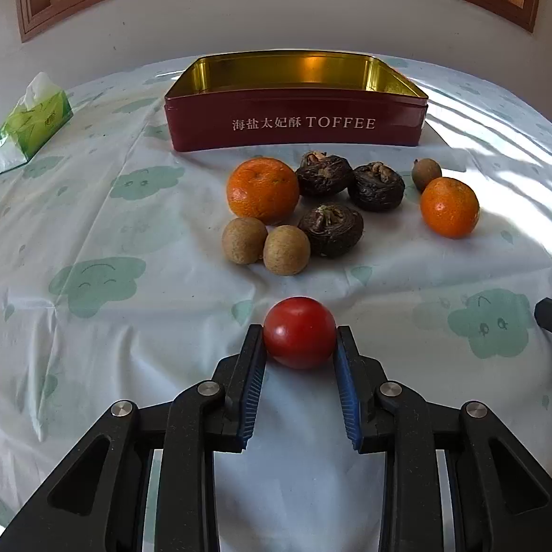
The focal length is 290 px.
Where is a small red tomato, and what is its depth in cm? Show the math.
Pixel: (299, 332)
Endpoints: (263, 333), (336, 333)
Apparent size = 336 - 263 = 73 px
Real size: about 2.8 cm
Depth = focal length * real size / apparent size = 290 * 2.8 / 73 = 11.1 cm
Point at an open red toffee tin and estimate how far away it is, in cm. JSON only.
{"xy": [296, 125], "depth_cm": 22.5}
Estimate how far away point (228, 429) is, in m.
0.07
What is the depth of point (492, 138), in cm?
29.3
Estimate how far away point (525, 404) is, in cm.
10.3
